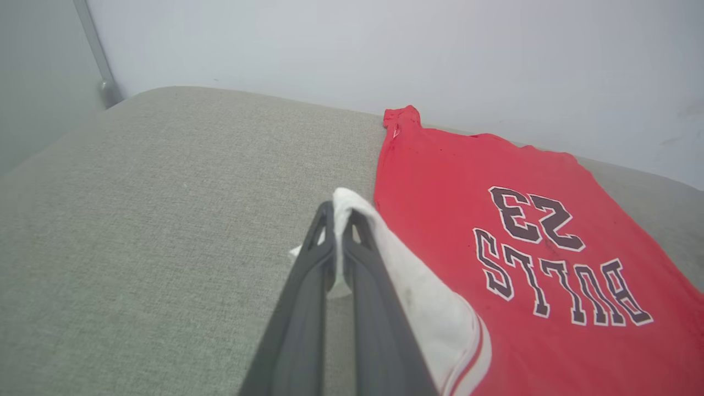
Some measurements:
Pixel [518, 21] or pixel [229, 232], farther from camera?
Pixel [518, 21]

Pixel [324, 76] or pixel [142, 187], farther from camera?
Pixel [324, 76]

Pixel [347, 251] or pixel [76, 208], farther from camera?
Pixel [76, 208]

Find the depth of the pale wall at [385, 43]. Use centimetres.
About 55cm

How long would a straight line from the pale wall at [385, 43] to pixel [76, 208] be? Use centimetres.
About 55cm

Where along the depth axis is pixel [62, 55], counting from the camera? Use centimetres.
About 54cm

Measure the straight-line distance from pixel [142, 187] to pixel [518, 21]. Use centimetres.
About 66cm

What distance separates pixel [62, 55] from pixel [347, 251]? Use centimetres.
About 83cm

